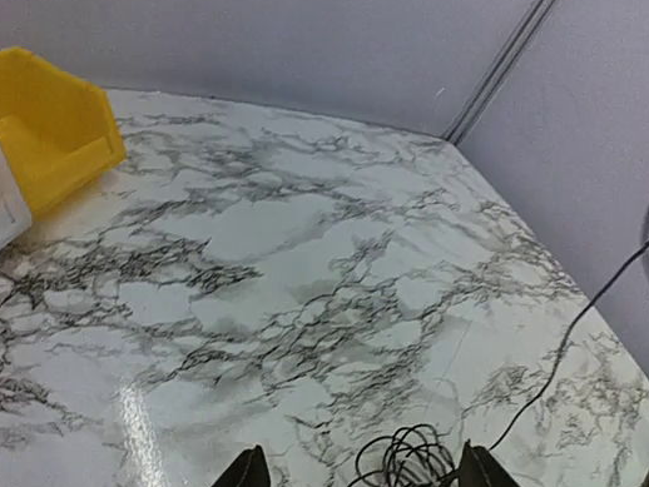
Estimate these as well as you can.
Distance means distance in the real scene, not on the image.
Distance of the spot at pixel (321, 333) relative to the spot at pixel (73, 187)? around 24.2 cm
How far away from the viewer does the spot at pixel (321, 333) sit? around 34.7 cm
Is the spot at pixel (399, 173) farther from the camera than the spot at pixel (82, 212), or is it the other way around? the spot at pixel (399, 173)
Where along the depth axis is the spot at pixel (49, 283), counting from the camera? around 27.0 cm
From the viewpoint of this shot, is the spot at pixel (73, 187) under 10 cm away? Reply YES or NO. NO
